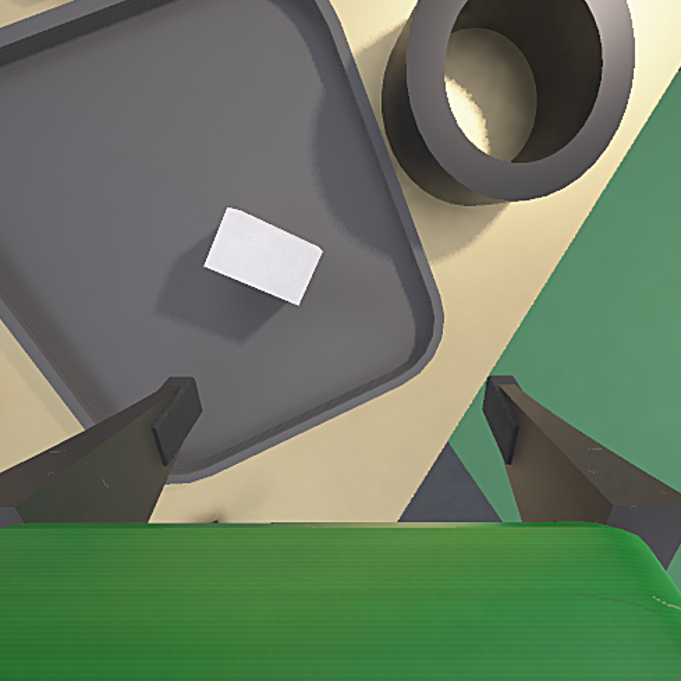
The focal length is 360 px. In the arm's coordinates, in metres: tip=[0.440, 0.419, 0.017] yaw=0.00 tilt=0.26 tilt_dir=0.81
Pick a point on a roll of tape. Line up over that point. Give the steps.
Roll of tape: pixel (557, 41)
Where the gripper would land: (324, 324)
Gap right in the picture ~ 0.119 m
Gap up in the picture ~ 0.147 m
Picture right, in the arm's axes = (cos(yaw), sin(yaw)) = (cos(0.00), sin(0.00)) = (1.000, 0.000)
Picture up, in the arm's axes = (-sin(yaw), cos(yaw)) = (0.000, 1.000)
Move = gap right * picture right + gap up * picture up = 0.119 * (1.000, 0.000) + 0.147 * (0.000, 1.000) = (0.119, 0.147) m
Goal = tip + move = (0.440, 0.419) + (0.119, 0.147) = (0.559, 0.566) m
Distance to move = sqrt(0.119**2 + 0.147**2) = 0.189 m
Lined up before moving (within 0.02 m)? 0.189 >= 0.02, so no
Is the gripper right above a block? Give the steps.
Block: pixel (262, 256)
Where the gripper would land: (324, 324)
Gap right in the picture ~ -0.029 m
Gap up in the picture ~ 0.044 m
Picture right, in the arm's axes = (cos(yaw), sin(yaw)) = (cos(0.00), sin(0.00)) = (1.000, 0.000)
Picture up, in the arm's axes = (-sin(yaw), cos(yaw)) = (0.000, 1.000)
Move = gap right * picture right + gap up * picture up = -0.029 * (1.000, 0.000) + 0.044 * (0.000, 1.000) = (-0.029, 0.044) m
Goal = tip + move = (0.440, 0.419) + (-0.029, 0.044) = (0.411, 0.463) m
Distance to move = sqrt((-0.029)**2 + 0.044**2) = 0.053 m
Lined up (within 0.02 m)? 0.053 >= 0.02, so no
